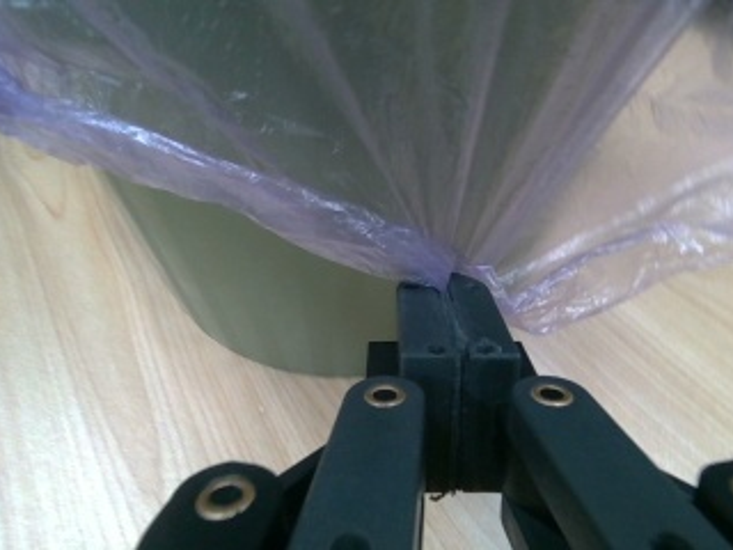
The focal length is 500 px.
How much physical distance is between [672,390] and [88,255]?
0.786 ft

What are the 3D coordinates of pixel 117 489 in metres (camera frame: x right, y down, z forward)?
(-0.075, 0.065, 0.154)

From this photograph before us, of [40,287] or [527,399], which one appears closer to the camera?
[527,399]

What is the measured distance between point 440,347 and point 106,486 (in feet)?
0.42

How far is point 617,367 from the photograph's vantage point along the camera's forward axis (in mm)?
185

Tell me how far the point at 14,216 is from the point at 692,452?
29.0cm

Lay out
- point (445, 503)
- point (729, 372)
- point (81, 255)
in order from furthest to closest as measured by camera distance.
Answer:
point (81, 255) → point (729, 372) → point (445, 503)

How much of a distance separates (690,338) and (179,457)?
196 millimetres

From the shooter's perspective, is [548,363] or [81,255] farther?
[81,255]

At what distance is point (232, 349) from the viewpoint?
18.5 centimetres

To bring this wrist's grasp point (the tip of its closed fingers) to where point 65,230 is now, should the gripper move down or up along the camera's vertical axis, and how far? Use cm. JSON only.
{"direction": "up", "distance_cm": 2.6}

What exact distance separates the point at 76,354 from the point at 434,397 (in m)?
0.16

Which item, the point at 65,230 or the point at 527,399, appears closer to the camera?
the point at 527,399

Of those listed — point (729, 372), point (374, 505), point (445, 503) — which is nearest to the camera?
point (374, 505)

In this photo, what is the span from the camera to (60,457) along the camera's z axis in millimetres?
161

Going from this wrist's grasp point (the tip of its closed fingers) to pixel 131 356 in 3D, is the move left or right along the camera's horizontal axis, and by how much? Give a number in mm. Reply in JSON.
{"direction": "left", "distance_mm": 100}

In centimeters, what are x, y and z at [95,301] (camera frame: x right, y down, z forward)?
(-10.5, 1.0, 19.9)

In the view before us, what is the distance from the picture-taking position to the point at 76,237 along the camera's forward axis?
0.22m

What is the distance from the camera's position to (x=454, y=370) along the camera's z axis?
3.07 inches

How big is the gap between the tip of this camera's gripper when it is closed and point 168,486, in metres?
0.10

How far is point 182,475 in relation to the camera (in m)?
0.16

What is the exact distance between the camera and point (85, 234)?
223 millimetres

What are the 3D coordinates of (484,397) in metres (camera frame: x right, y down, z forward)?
(0.019, 0.019, 0.077)

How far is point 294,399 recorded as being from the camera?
0.17 m

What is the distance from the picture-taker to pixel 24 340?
0.19m

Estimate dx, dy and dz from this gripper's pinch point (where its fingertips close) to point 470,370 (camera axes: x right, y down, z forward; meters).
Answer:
(0.001, 0.008, -0.035)

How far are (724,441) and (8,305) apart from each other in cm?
26.9
